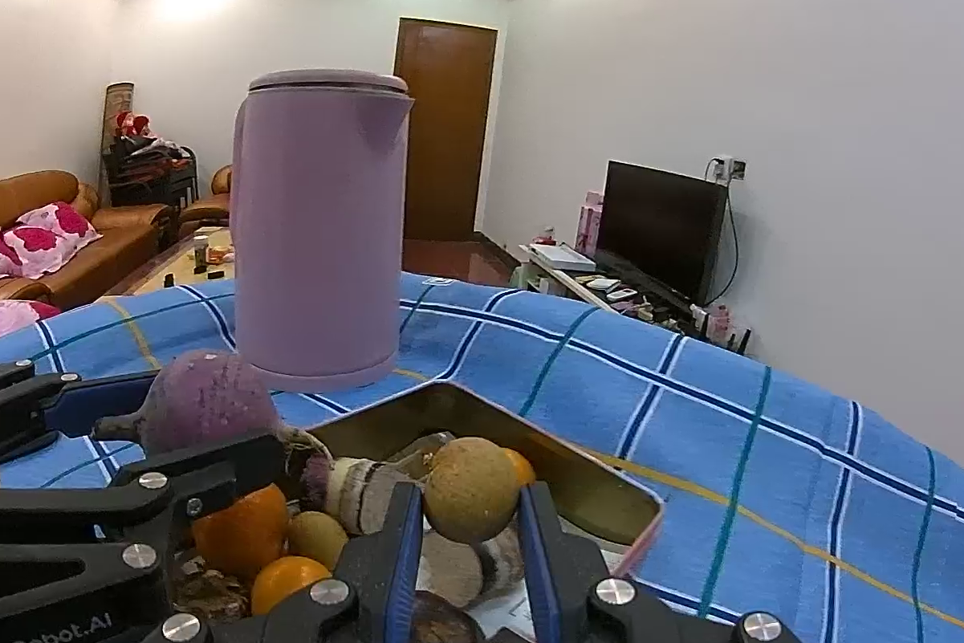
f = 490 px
Q1. Which lies at the greater depth: the small brown round fruit near 470,489 or the tall pink jug?
A1. tall pink jug

Q2. What's the small brown round fruit near 470,489's width? Use centimetres. No need to be exact. Just the number.
A2. 2

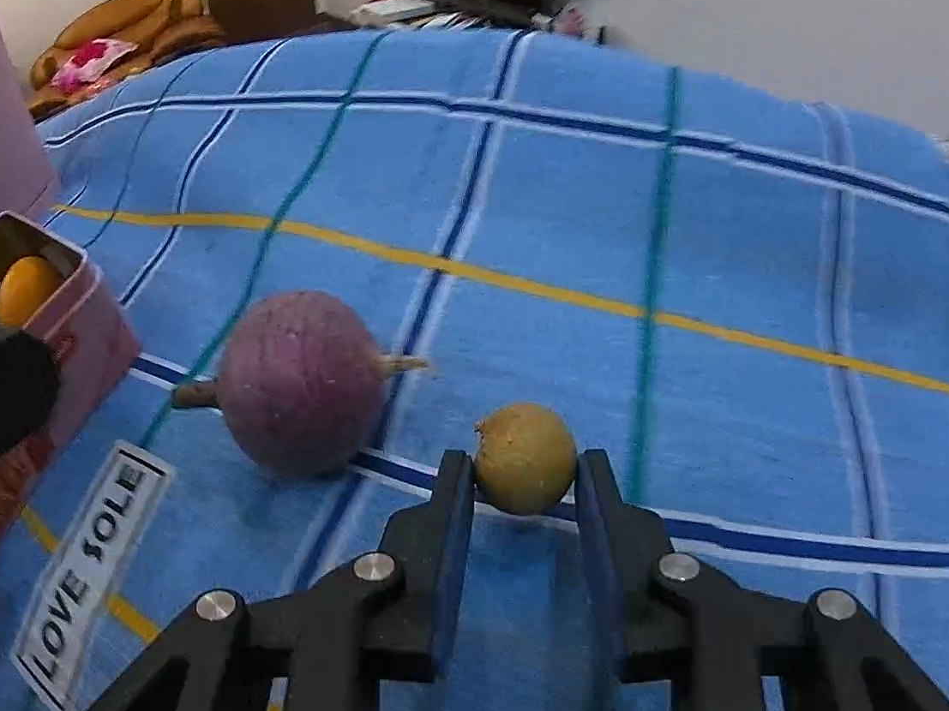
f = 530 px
Q3. What's the small tan round fruit near 525,457's width? Use centimetres. No need to be exact. Just the number.
A3. 2

